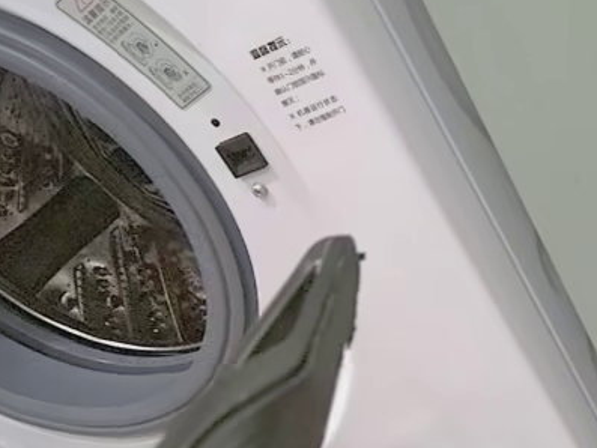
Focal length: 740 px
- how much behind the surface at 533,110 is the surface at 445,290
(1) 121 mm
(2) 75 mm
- (2) 75 mm
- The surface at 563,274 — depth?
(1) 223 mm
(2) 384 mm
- (2) 384 mm
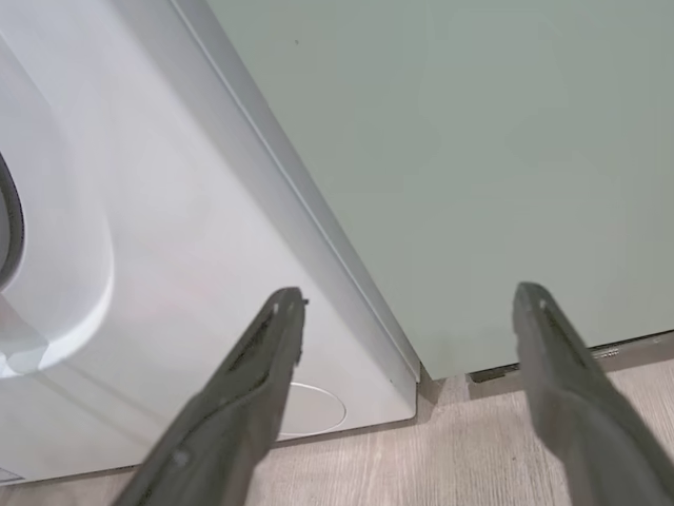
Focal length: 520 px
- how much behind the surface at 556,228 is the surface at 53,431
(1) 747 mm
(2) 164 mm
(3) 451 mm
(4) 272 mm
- (4) 272 mm
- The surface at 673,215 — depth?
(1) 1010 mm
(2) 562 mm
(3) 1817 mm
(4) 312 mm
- (4) 312 mm
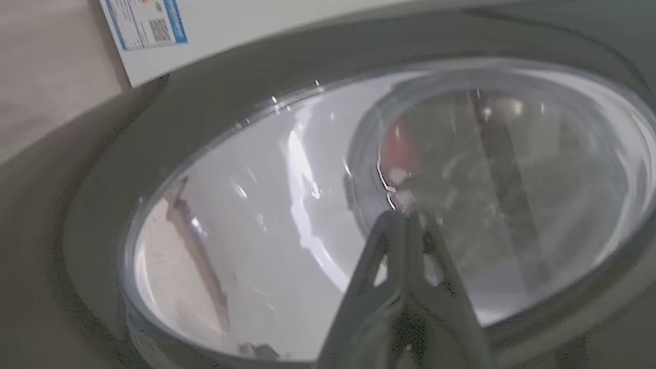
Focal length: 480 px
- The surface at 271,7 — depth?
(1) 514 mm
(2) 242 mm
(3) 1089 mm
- (1) 514 mm
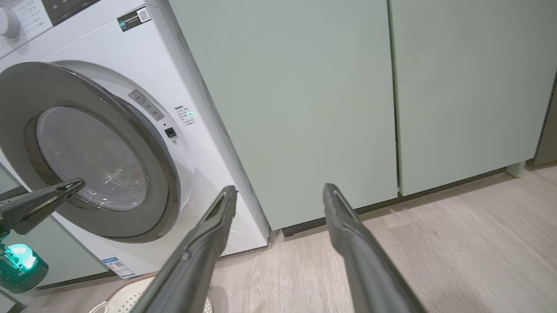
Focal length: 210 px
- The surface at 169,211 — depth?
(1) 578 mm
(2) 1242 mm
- (1) 578 mm
